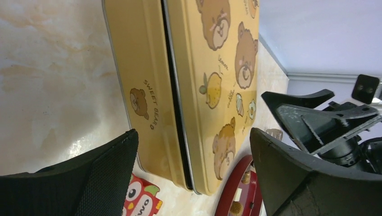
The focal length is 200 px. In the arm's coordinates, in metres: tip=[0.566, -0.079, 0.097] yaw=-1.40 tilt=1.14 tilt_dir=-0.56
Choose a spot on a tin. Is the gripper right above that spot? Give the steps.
Tin: pixel (153, 90)
Spot straight below the gripper: (194, 133)
Offset right in the picture ≈ -0.016 m
Offset up in the picture ≈ 0.033 m
Picture right, in the arm's axes = (cos(yaw), sin(yaw)) = (cos(-1.40), sin(-1.40)) = (0.170, -0.985)
Picture up, in the arm's axes = (-sin(yaw), cos(yaw)) = (0.985, 0.170)
Move = offset right × picture right + offset up × picture up = -0.016 × (0.170, -0.985) + 0.033 × (0.985, 0.170) = (0.030, 0.021) m
Target = tip + move = (0.566, -0.079) + (0.030, 0.021) = (0.596, -0.058) m
Length of the move = √(0.030² + 0.021²) = 0.037 m
Lined up (within 0.02 m)? 0.037 ≥ 0.02, so no
